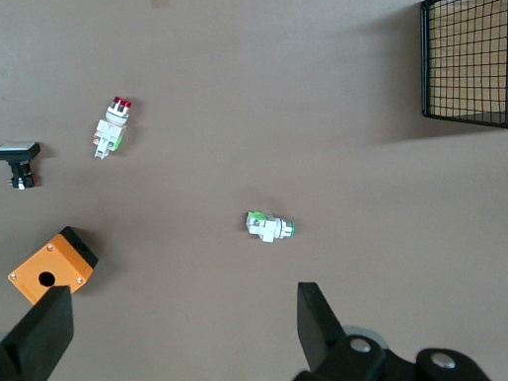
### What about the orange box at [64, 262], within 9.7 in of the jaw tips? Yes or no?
No.

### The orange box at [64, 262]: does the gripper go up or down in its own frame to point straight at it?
Down.

